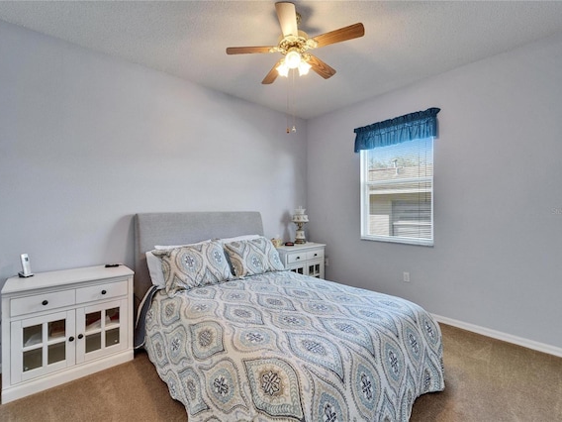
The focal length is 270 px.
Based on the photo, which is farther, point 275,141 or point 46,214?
point 275,141

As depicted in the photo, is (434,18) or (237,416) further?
(434,18)

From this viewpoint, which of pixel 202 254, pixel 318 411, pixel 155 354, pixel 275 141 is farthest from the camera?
pixel 275 141

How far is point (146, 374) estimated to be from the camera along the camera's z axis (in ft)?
6.70

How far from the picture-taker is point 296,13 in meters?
1.99

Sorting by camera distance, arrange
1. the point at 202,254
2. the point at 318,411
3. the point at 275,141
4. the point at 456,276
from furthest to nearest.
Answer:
the point at 275,141 → the point at 456,276 → the point at 202,254 → the point at 318,411

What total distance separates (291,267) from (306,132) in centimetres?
220

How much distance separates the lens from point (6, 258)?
202 centimetres

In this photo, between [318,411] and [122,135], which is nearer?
[318,411]

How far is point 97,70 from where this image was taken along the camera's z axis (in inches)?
96.2

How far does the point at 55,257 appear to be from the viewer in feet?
7.27

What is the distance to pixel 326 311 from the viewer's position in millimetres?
1802

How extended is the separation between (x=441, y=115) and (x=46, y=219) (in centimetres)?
393

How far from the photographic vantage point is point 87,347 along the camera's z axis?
2043 millimetres

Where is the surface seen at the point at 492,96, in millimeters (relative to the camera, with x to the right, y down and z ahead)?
(2022, -1099, 2723)

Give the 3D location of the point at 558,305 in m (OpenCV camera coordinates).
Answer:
(2.34, 0.80, 2.42)

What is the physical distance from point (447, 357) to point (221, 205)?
268 cm

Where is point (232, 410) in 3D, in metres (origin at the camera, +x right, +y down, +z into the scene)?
(-0.24, 0.96, 1.31)

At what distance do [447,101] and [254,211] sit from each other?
98.5 inches

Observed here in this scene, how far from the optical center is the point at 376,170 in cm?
367

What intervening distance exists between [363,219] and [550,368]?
214 centimetres

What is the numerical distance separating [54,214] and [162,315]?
1.26m

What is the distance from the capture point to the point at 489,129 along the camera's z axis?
108 inches
